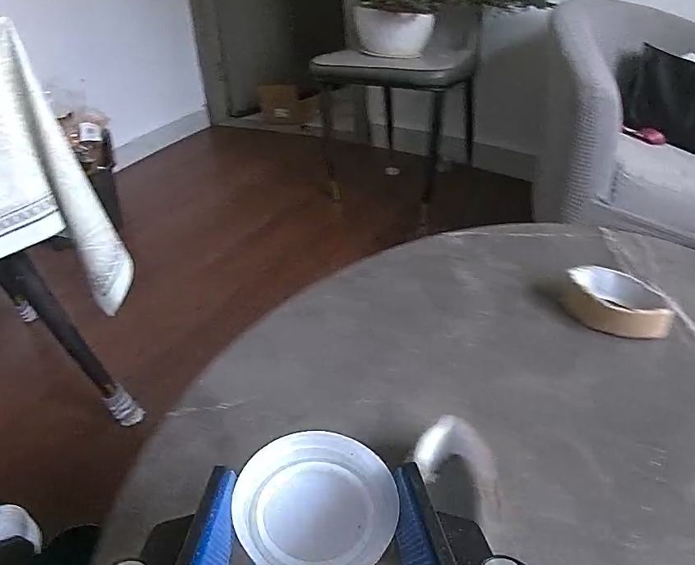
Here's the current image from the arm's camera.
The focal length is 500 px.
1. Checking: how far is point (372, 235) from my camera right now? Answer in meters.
Seen from the camera, point (372, 235) lies at a depth of 1.353 m.
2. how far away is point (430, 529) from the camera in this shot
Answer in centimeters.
The camera sees point (430, 529) at a depth of 8.5 cm.
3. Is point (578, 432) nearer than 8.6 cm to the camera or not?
No
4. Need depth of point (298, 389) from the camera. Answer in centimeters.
Point (298, 389) is at a depth of 21.9 cm.
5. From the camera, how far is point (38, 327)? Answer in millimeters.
Measured from the camera, point (38, 327) is 1105 mm away.
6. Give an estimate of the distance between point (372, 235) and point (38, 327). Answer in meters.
The actual distance between point (372, 235) and point (38, 327) is close to 0.916 m.
